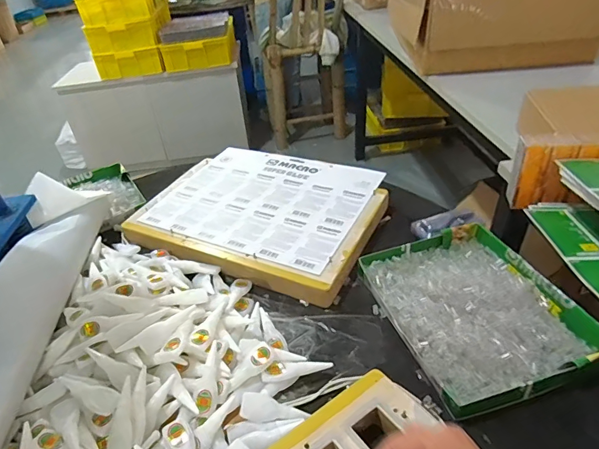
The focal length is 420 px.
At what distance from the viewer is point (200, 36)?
2202mm

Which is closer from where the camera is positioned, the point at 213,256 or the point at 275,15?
the point at 213,256

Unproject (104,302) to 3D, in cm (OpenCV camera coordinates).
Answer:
(-27.1, 10.8, 54.8)

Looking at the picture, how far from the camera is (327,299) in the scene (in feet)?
2.01

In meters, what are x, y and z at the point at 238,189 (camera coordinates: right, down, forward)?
(-0.122, -0.068, 0.810)

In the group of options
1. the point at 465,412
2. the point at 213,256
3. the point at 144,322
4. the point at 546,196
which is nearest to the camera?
the point at 465,412

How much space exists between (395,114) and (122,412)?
234.8 centimetres

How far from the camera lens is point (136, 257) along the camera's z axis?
68.9 cm

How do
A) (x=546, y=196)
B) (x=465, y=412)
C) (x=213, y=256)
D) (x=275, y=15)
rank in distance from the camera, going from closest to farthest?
(x=465, y=412), (x=213, y=256), (x=546, y=196), (x=275, y=15)

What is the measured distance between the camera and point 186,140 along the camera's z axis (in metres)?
2.52

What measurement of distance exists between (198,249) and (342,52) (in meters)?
2.15

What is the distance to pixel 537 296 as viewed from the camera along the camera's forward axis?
23.22 inches

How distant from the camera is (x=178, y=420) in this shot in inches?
17.51

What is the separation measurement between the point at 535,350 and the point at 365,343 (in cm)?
19.8

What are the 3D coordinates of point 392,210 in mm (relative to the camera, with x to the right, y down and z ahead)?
(165, -24, 779)

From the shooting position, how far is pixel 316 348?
55.3 centimetres

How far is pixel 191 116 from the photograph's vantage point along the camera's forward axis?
2434 millimetres

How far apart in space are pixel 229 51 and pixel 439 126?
3.975 feet

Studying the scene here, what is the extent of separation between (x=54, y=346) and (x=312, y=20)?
225.6 cm

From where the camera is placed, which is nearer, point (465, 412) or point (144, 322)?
point (465, 412)

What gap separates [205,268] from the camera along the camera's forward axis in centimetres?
65.5

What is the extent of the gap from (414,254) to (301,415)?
12.43 inches
